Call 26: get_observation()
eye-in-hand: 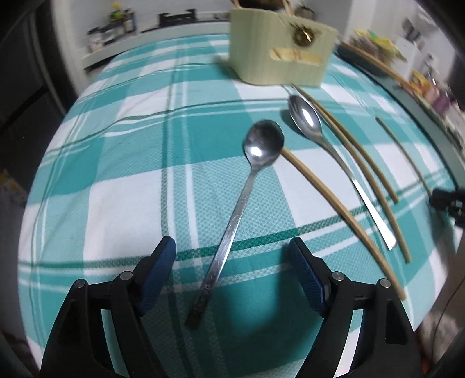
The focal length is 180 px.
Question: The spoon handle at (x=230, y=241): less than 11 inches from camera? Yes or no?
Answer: Yes

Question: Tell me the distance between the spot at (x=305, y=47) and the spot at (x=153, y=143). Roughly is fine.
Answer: Roughly 10 inches

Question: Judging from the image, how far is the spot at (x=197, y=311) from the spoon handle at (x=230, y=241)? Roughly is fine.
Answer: Roughly 2 inches

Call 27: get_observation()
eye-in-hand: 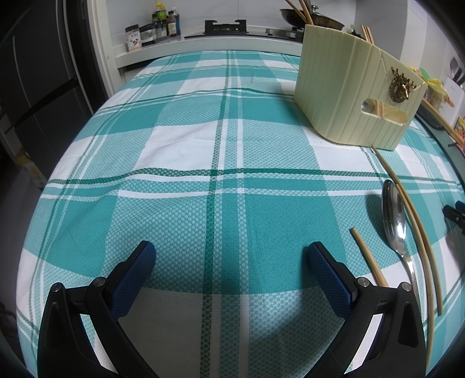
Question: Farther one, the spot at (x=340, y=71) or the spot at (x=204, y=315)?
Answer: The spot at (x=340, y=71)

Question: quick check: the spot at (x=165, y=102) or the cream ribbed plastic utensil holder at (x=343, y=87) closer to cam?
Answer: The cream ribbed plastic utensil holder at (x=343, y=87)

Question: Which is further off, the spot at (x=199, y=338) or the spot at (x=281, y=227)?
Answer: The spot at (x=281, y=227)

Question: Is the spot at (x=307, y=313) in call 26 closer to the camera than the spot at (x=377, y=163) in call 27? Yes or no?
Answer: Yes

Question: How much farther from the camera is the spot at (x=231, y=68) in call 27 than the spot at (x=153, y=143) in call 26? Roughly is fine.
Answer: 6 inches

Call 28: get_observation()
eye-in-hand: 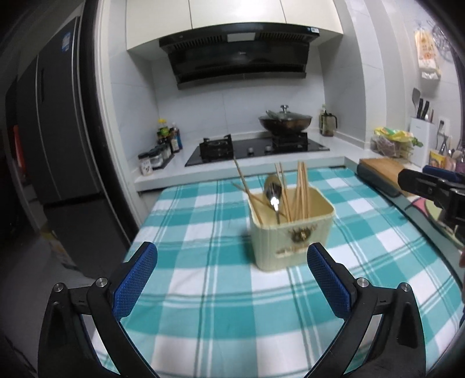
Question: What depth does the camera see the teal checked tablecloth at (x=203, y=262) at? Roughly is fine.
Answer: Roughly 15 inches

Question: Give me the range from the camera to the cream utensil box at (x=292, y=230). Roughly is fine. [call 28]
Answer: Roughly 11 inches

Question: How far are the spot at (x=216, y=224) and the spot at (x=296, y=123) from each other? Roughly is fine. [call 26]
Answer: Roughly 5 inches

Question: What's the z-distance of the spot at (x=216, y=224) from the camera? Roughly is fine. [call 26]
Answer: Roughly 5 inches

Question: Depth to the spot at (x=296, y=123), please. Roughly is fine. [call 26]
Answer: Roughly 7 inches

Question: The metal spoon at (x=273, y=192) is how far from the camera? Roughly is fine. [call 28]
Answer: Roughly 15 inches

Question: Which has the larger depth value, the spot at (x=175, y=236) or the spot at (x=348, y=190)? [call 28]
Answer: The spot at (x=348, y=190)

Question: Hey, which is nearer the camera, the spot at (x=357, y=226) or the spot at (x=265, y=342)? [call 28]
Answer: The spot at (x=265, y=342)

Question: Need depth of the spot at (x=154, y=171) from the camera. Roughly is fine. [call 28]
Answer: Roughly 33 inches

